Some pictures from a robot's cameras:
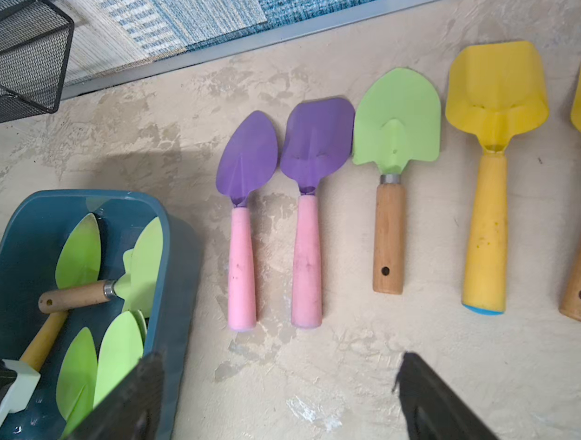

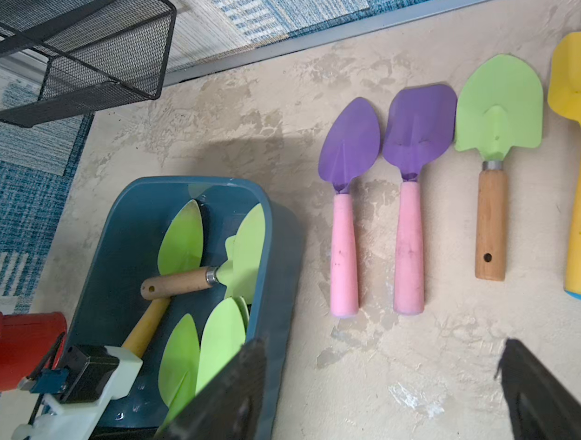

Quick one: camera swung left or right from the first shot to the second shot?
left

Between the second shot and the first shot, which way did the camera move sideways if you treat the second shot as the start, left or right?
right

